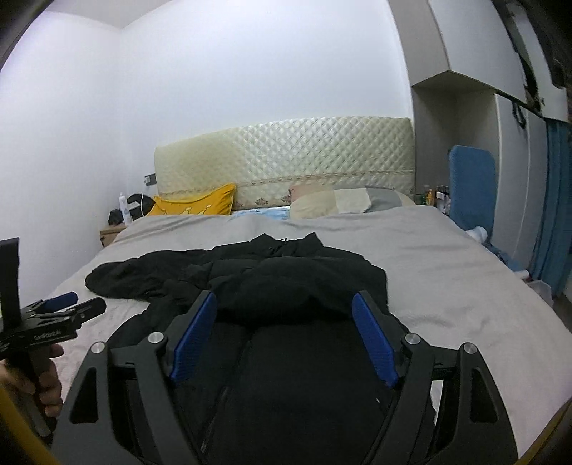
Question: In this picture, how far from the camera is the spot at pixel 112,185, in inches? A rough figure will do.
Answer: Around 57 inches.

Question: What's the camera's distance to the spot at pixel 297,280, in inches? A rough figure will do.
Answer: The spot at pixel 297,280 sits about 14 inches away.

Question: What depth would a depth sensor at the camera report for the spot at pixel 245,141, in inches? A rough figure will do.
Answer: It's 50 inches away.

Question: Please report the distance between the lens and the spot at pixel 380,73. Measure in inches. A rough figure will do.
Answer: 41 inches.

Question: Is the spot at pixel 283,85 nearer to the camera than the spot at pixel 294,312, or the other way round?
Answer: The closer one is the spot at pixel 294,312.

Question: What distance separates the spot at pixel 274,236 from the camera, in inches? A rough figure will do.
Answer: It's roughly 33 inches from the lens.

